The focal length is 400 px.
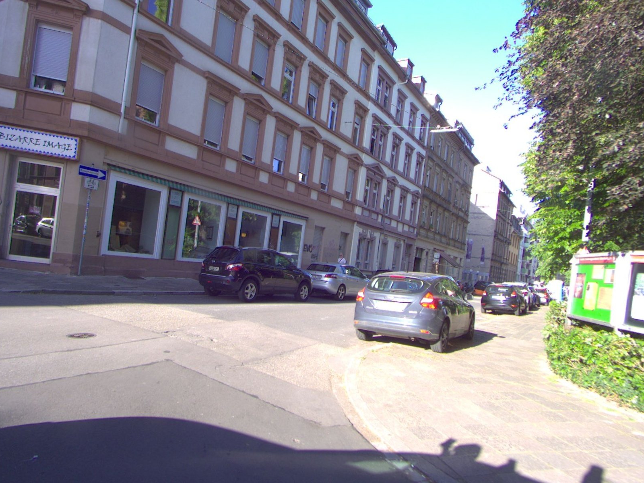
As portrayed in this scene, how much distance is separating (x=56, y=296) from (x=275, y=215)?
1129 centimetres

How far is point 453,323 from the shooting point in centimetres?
805

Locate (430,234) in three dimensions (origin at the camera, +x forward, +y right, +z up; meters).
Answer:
(37.93, 10.10, 0.59)

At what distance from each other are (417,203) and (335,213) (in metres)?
13.6

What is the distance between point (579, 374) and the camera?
614 cm

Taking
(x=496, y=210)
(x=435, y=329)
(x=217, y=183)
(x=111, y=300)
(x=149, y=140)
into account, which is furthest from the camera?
(x=496, y=210)

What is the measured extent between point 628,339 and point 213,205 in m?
14.3

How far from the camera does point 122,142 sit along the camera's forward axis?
40.1ft

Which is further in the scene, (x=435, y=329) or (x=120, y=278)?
(x=120, y=278)

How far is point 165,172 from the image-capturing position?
13.7 m

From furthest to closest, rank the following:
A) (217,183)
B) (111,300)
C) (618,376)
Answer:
(217,183), (111,300), (618,376)

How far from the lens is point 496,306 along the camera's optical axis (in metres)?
19.2

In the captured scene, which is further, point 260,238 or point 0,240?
point 260,238

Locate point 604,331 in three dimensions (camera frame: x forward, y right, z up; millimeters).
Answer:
(5989, 4102, -1272)

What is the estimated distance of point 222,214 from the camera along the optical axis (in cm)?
1611

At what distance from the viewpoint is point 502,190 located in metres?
63.6

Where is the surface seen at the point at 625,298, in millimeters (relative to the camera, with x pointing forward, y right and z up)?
(5744, 4199, -760)

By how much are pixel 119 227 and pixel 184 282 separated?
3.30 meters

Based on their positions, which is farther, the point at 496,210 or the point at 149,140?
the point at 496,210

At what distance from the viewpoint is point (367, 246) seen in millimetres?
27138

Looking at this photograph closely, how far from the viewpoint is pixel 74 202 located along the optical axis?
37.0 ft

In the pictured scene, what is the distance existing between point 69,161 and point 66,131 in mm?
820

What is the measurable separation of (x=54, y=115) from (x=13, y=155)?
1.59m
